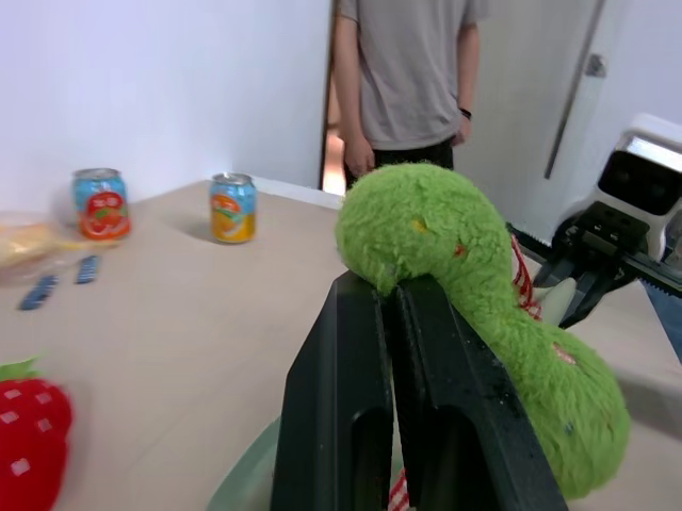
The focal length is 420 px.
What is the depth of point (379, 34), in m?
1.112
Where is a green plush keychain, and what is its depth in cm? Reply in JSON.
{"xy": [412, 220], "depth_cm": 8.7}
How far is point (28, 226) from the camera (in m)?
0.469
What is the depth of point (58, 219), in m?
0.564
